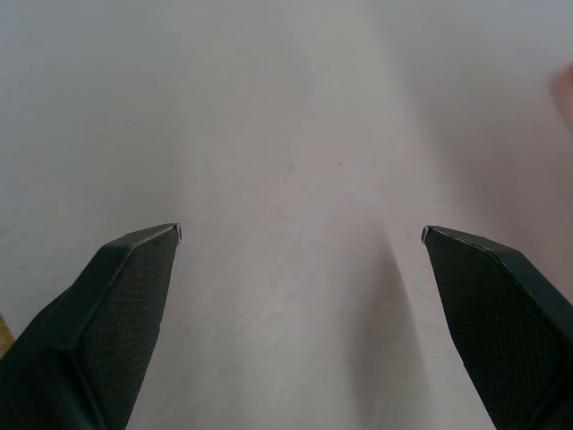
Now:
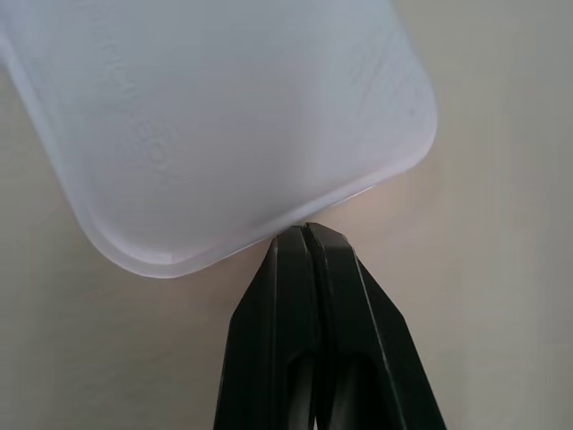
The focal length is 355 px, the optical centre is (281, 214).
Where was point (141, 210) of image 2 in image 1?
out of view
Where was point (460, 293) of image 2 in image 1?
[300, 24]
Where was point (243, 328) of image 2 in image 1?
on the gripper
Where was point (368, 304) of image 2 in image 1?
on the gripper
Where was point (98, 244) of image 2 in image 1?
out of view
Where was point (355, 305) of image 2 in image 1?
on the gripper
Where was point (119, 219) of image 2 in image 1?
out of view
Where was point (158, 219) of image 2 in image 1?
out of view
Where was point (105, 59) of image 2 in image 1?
out of view
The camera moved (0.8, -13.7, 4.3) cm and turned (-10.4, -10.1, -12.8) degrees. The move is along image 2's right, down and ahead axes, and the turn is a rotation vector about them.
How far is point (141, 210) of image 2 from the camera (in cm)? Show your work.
Same point in image 1: out of view, so can't triangulate
Estimated depth ≈ 9.0 cm
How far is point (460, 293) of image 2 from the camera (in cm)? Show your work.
Same point in image 1: (300, 24)
Lens distortion: small
Corrected for the turn = (300, 24) rotated by (10.4, 10.1, 12.8) degrees = (428, -60)
Parallax in y = -60 - 293 = -353 px
Pixels from centre = -60 - 214 = -274 px
Depth = (focal length · move down - pixels from centre · move ahead) / parallax = (355 · (-13.7) - (-274) · 4.3) / (-353) = (-4863.5 - (-1178.2)) / (-353) = -3685.3 / (-353) = 10.4 cm
